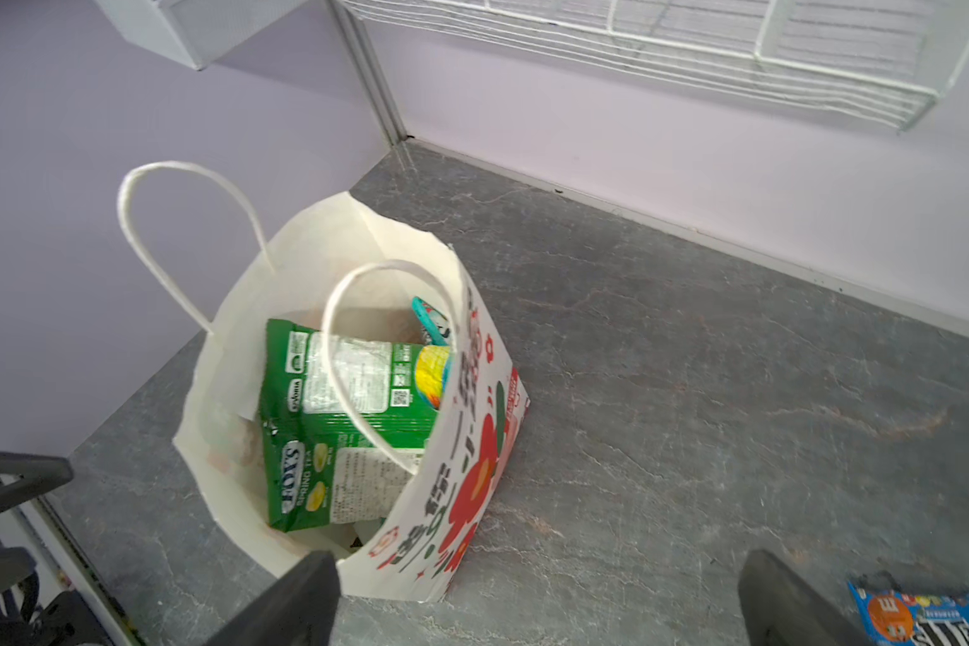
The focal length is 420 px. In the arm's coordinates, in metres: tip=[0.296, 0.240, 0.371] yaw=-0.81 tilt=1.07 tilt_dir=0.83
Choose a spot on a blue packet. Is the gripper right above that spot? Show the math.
Blue packet: pixel (928, 629)
Going straight down, the gripper lands at: (581, 626)
Offset right in the picture ≈ 0.276 m
Offset up in the picture ≈ -0.006 m
Picture right, in the arm's axes = (cos(yaw), sin(yaw)) = (cos(-0.81), sin(-0.81)) = (0.689, -0.724)
Picture up, in the arm's axes = (-sin(yaw), cos(yaw)) = (0.724, 0.689)
Move = offset right * picture right + offset up * picture up = 0.276 * (0.689, -0.724) + (-0.006) * (0.724, 0.689) = (0.186, -0.204) m
Target = tip + move = (0.296, 0.240) + (0.186, -0.204) = (0.482, 0.036) m
Length of the move = sqrt(0.186^2 + (-0.204)^2) = 0.276 m
Lined up (within 0.02 m)? 0.276 >= 0.02, so no
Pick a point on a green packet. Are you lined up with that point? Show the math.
Green packet: pixel (331, 479)
Going straight down, the gripper lands at: (581, 626)
Offset right in the picture ≈ -0.158 m
Offset up in the picture ≈ 0.075 m
Picture right, in the arm's axes = (cos(yaw), sin(yaw)) = (cos(-0.81), sin(-0.81)) = (0.689, -0.724)
Picture up, in the arm's axes = (-sin(yaw), cos(yaw)) = (0.724, 0.689)
Move = offset right * picture right + offset up * picture up = -0.158 * (0.689, -0.724) + 0.075 * (0.724, 0.689) = (-0.055, 0.166) m
Target = tip + move = (0.296, 0.240) + (-0.055, 0.166) = (0.241, 0.406) m
Length of the move = sqrt((-0.055)^2 + 0.166^2) = 0.175 m
Lined up (within 0.02 m)? 0.175 >= 0.02, so no
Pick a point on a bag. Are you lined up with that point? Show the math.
Bag: pixel (339, 250)
Going straight down, the gripper lands at: (581, 626)
Offset right in the picture ≈ -0.176 m
Offset up in the picture ≈ 0.238 m
Picture right, in the arm's axes = (cos(yaw), sin(yaw)) = (cos(-0.81), sin(-0.81)) = (0.689, -0.724)
Picture up, in the arm's axes = (-sin(yaw), cos(yaw)) = (0.724, 0.689)
Move = offset right * picture right + offset up * picture up = -0.176 * (0.689, -0.724) + 0.238 * (0.724, 0.689) = (0.051, 0.291) m
Target = tip + move = (0.296, 0.240) + (0.051, 0.291) = (0.347, 0.531) m
Length of the move = sqrt(0.051^2 + 0.291^2) = 0.295 m
Lined up (within 0.02 m)? 0.295 >= 0.02, so no
